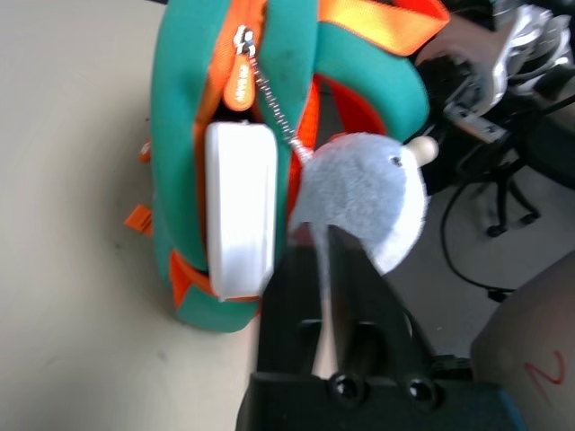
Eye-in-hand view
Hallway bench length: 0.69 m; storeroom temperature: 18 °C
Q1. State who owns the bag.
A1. Can't tell from the photo

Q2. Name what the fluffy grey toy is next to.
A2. The teal and orange bag

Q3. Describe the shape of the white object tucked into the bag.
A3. It is a long rectangle with rounded corners.

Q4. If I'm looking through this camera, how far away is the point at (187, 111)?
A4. 153 millimeters

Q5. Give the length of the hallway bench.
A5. 0.69 m

